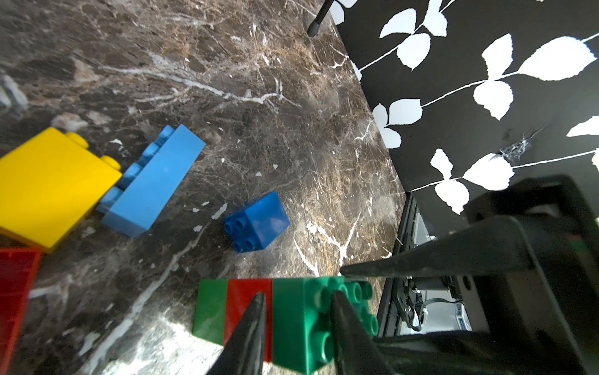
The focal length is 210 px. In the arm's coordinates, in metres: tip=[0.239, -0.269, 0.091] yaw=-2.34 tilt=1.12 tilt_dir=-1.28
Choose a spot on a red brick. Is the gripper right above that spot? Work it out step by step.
Red brick: pixel (246, 288)
Where the gripper would land: (294, 300)
Gap right in the image ≈ -0.006 m
Gap up in the image ≈ 0.004 m
Image right, in the arm's axes = (cos(yaw), sin(yaw)) = (cos(-2.34), sin(-2.34)) = (-0.696, -0.718)
Image up, in the arm's axes = (-sin(yaw), cos(yaw)) = (0.718, -0.696)
Move = gap right * image right + gap up * image up = -0.006 * (-0.696, -0.718) + 0.004 * (0.718, -0.696) = (0.007, 0.002) m
Goal = tip + move = (0.239, -0.269) + (0.007, 0.002) = (0.246, -0.267) m
Length of the move = sqrt(0.007^2 + 0.002^2) = 0.007 m
Lined up (within 0.02 m)? 0.007 < 0.02, so yes
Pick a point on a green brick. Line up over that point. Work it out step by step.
Green brick: pixel (210, 311)
Where the gripper would land: (294, 300)
Gap right in the image ≈ -0.006 m
Gap up in the image ≈ -0.008 m
Image right, in the arm's axes = (cos(yaw), sin(yaw)) = (cos(-2.34), sin(-2.34)) = (-0.696, -0.718)
Image up, in the arm's axes = (-sin(yaw), cos(yaw)) = (0.718, -0.696)
Move = gap right * image right + gap up * image up = -0.006 * (-0.696, -0.718) + (-0.008) * (0.718, -0.696) = (-0.002, 0.010) m
Goal = tip + move = (0.239, -0.269) + (-0.002, 0.010) = (0.237, -0.259) m
Length of the move = sqrt((-0.002)^2 + 0.010^2) = 0.010 m
Lined up already (within 0.02 m)? 0.010 < 0.02, so yes
